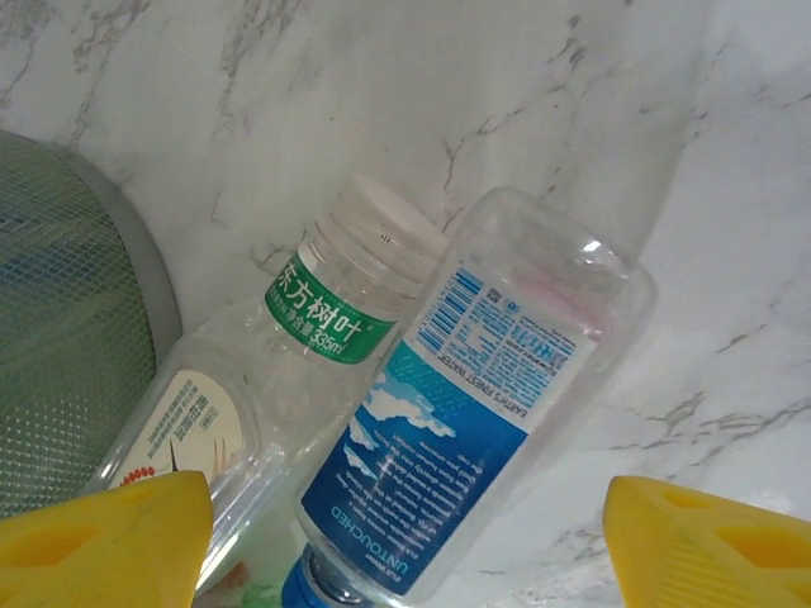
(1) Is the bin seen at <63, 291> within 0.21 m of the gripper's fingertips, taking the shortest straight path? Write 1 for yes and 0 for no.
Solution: 1
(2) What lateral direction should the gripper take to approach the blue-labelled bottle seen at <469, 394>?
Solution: Right.
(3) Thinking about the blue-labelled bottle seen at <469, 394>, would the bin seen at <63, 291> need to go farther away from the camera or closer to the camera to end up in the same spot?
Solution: Closer.
